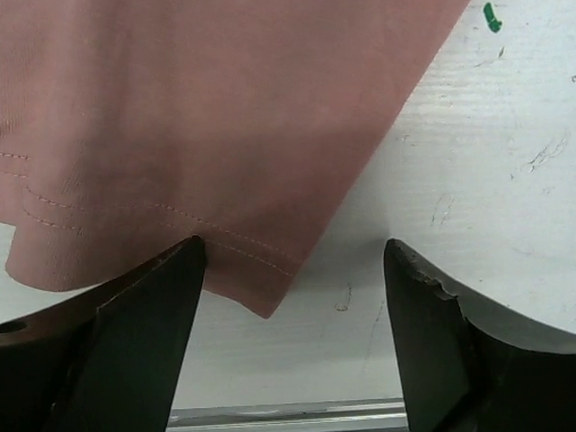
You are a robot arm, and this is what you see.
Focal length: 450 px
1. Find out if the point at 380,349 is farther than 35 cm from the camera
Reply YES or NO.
NO
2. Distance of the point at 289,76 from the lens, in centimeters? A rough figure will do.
Roughly 12 cm
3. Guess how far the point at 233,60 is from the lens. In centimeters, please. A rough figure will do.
Roughly 12 cm
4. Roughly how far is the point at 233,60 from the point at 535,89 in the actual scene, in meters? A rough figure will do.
Roughly 0.09 m
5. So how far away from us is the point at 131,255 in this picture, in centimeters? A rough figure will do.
Roughly 15 cm
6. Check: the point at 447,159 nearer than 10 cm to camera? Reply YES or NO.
NO
